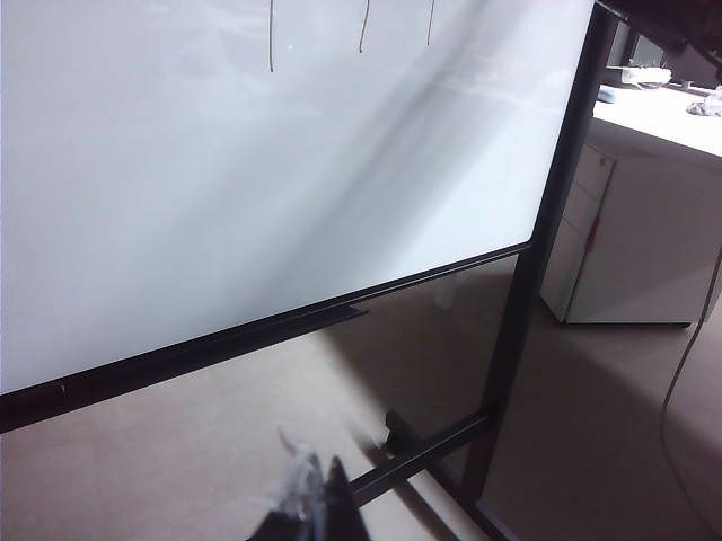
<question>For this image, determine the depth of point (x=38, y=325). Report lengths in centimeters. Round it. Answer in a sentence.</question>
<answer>Looking through the camera, point (x=38, y=325) is about 38 cm away.</answer>
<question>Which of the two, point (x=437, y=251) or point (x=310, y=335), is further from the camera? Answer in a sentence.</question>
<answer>For point (x=437, y=251) versus point (x=310, y=335), the deeper object is point (x=310, y=335).</answer>
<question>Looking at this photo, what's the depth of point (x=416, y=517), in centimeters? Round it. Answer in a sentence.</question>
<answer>Point (x=416, y=517) appears at a camera distance of 111 cm.</answer>
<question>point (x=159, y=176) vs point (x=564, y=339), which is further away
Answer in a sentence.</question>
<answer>Comparing point (x=564, y=339) and point (x=159, y=176), the more distant object is point (x=564, y=339).</answer>
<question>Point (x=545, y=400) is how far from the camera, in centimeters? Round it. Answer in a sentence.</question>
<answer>Looking through the camera, point (x=545, y=400) is about 149 cm away.</answer>
